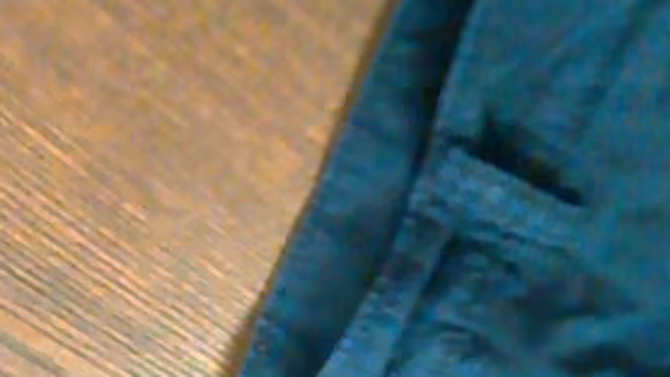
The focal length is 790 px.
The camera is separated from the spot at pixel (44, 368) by 19 cm.
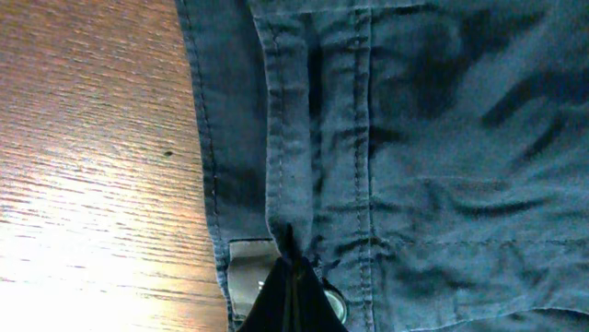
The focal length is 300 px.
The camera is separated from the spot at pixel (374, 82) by 10 cm.
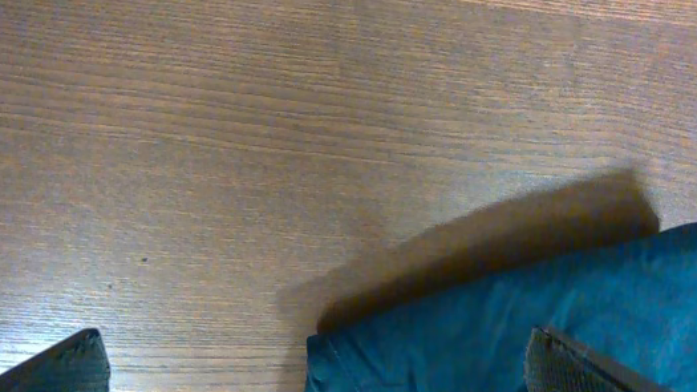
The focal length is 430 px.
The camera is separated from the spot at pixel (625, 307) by 28 cm.
